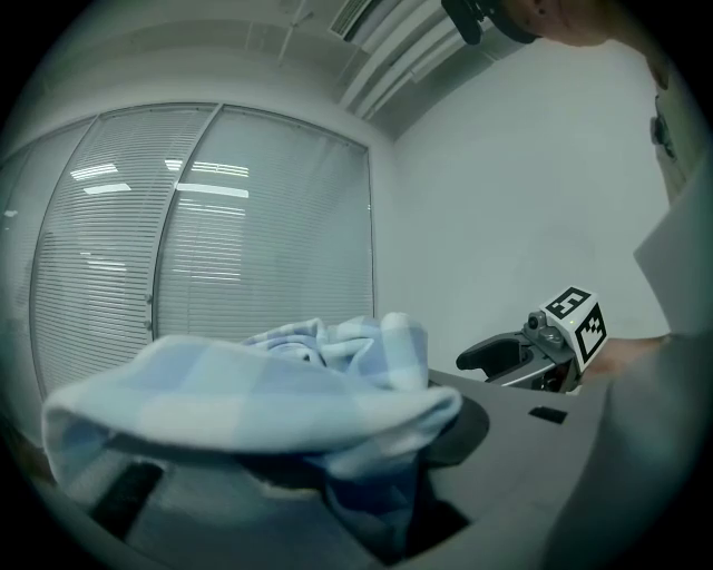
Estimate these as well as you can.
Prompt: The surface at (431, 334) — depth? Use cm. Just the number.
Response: 89.2

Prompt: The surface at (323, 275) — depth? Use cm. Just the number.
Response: 83.1

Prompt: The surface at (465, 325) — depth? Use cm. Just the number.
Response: 74.5

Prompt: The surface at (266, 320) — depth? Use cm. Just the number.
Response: 67.1

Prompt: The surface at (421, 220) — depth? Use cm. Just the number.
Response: 102.0

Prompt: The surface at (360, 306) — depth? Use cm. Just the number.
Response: 92.5

